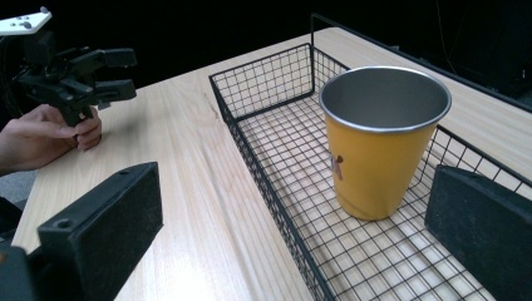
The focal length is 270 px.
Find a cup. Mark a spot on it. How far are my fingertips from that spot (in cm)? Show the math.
Where the fingertips would meet: at (287, 166), depth: about 11.2 cm
Cup: at (383, 144), depth: about 17.1 cm
Ahead = object depth - fingertip depth = 17.1 - 11.2 = 5.9 cm
Right of the fingertips: about 6.5 cm
Down from the fingertips: about -1.0 cm
Distance = sqrt(ahead^2 + right^2 + down^2) = sqrt(5.9^2 + 6.5^2 + (-1.0)^2) = 8.8 cm
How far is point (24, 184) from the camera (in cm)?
144.1
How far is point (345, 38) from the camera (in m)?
0.558
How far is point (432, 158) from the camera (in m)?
0.291
